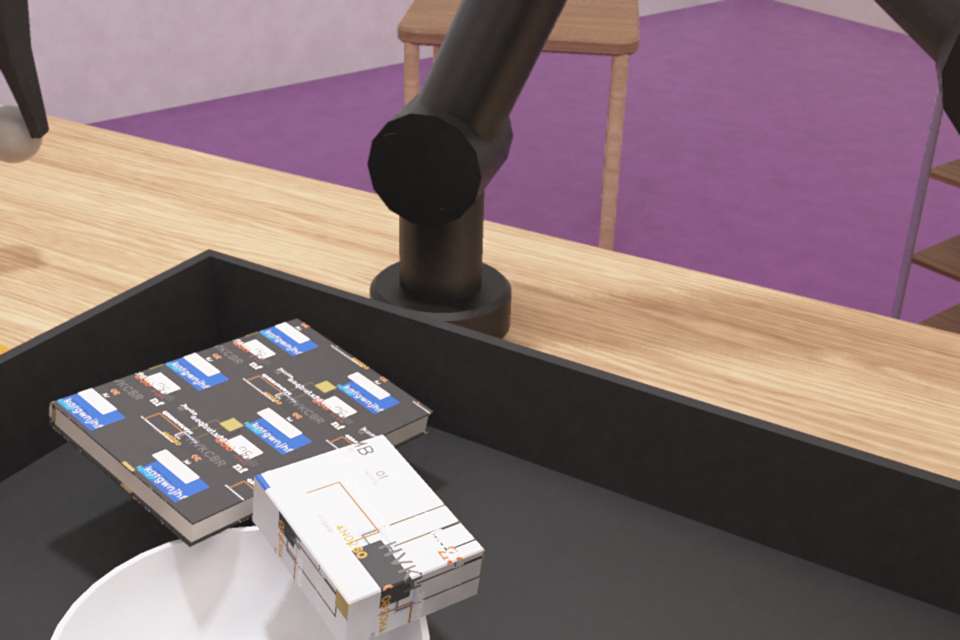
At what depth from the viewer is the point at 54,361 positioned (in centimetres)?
72.0

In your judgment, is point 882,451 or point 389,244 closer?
point 882,451

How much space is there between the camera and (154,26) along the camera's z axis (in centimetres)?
310.6

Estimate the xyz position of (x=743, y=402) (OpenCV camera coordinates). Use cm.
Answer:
(17.3, 5.4, 81.4)

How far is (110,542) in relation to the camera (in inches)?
26.12

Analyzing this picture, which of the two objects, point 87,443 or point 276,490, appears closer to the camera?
point 276,490

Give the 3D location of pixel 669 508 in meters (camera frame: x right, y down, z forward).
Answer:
(0.107, 0.107, 0.700)

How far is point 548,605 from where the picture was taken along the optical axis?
628 millimetres

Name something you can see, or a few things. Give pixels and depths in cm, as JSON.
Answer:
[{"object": "book", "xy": [231, 423], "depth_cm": 65.5}]

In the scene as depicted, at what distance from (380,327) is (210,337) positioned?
144mm

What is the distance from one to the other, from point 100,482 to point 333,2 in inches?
113.15

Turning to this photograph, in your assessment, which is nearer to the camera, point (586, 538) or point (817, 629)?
point (817, 629)

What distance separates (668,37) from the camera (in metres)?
3.97

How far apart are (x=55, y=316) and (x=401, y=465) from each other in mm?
412

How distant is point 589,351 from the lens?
869 mm

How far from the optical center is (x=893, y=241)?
8.459 ft

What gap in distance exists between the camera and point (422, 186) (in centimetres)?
80.3

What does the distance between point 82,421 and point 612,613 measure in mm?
286
